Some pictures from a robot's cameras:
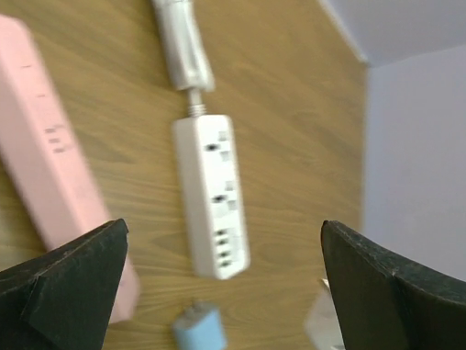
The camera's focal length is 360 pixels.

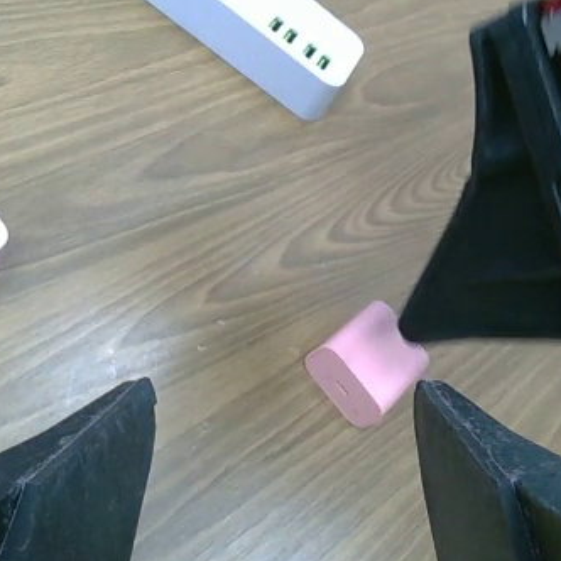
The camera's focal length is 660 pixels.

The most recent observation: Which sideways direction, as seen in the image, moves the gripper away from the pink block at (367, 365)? left
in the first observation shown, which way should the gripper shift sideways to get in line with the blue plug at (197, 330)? left
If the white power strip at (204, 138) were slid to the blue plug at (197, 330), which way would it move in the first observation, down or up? down
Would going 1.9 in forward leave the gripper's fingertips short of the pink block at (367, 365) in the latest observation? yes
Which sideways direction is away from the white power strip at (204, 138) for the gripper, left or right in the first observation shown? right
